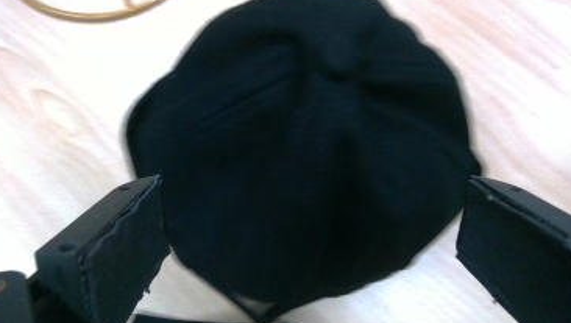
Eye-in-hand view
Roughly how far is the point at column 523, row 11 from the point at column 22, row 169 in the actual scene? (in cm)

38.7 centimeters

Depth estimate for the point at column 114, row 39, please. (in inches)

9.6 inches

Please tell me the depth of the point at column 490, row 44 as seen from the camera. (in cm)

26.3 centimeters

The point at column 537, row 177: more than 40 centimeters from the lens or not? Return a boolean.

false

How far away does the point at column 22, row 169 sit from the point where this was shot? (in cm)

21.8 centimeters

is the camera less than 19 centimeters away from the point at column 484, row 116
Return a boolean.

false

